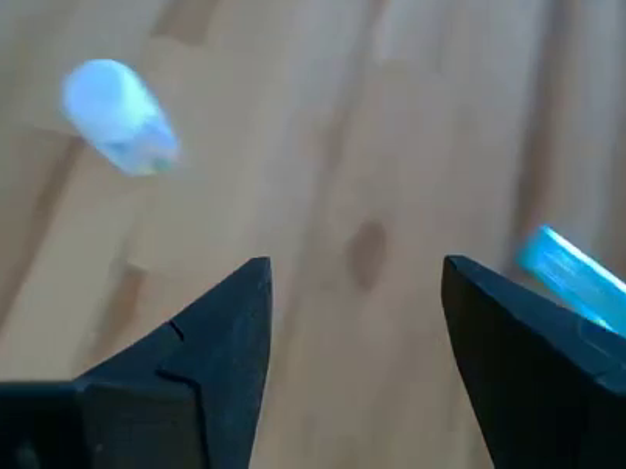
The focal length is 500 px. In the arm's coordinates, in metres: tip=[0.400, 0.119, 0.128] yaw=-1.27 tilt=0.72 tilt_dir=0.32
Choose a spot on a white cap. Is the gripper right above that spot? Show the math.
White cap: pixel (109, 101)
Going straight down, the gripper lands at: (344, 333)
Error right in the image: about -0.095 m
Error up in the image: about 0.085 m
Image right, in the arm's axes = (cos(yaw), sin(yaw)) = (cos(-1.27), sin(-1.27)) = (0.296, -0.955)
Image up, in the arm's axes = (-sin(yaw), cos(yaw)) = (0.955, 0.296)
Move = error right * image right + error up * image up = -0.095 * (0.296, -0.955) + 0.085 * (0.955, 0.296) = (0.053, 0.116) m
Target = tip + move = (0.400, 0.119) + (0.053, 0.116) = (0.453, 0.235) m
Distance to move = sqrt(0.053^2 + 0.116^2) = 0.128 m
Lined up (within 0.02 m)? 0.128 >= 0.02, so no
